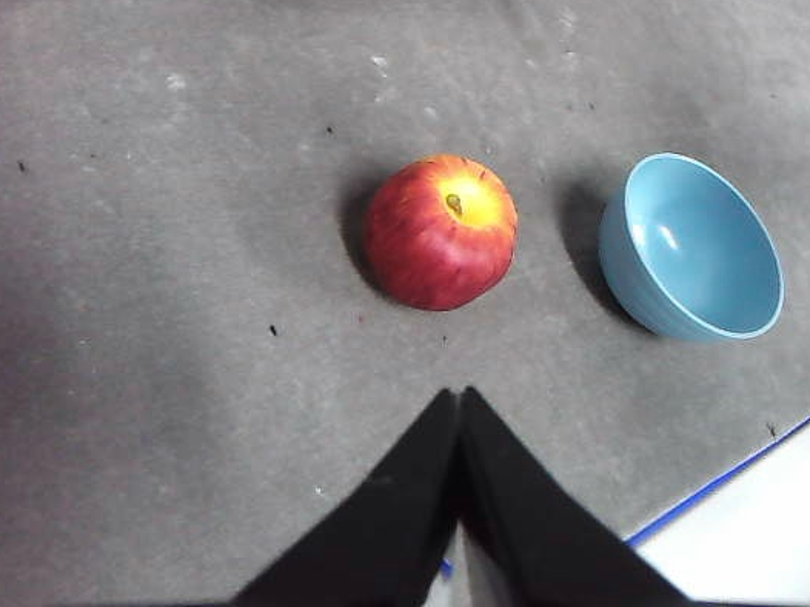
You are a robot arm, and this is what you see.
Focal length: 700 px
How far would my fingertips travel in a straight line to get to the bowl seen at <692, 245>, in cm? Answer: 38.4 centimeters
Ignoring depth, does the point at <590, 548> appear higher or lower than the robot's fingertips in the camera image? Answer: Lower
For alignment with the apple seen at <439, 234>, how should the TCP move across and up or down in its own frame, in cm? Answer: 1.0 centimeters to the left, 3.9 centimeters down
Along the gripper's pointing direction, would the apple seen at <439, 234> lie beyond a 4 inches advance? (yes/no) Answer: Yes
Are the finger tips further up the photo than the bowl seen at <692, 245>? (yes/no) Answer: No
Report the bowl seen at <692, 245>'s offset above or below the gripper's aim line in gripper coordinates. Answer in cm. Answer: 9.9 centimeters down
